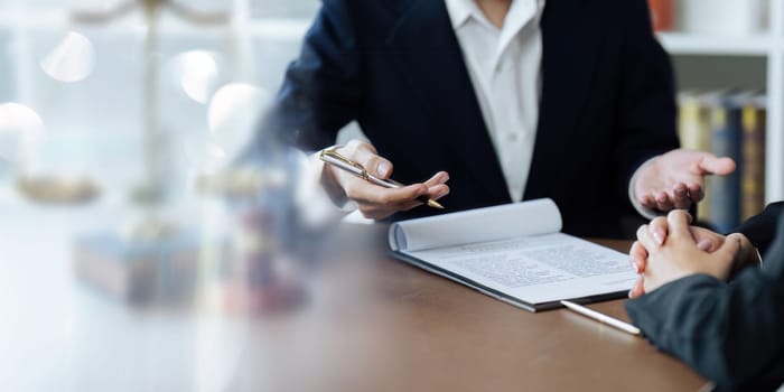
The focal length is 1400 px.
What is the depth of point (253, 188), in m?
1.777
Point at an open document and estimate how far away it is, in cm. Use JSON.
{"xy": [514, 254], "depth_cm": 136.3}
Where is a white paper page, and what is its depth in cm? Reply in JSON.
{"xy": [538, 267], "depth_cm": 132.0}
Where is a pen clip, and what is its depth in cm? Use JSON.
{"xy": [345, 161], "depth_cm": 142.4}
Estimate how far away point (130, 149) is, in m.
1.792
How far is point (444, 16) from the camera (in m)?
1.786
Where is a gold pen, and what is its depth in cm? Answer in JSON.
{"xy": [365, 175], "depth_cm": 139.7}
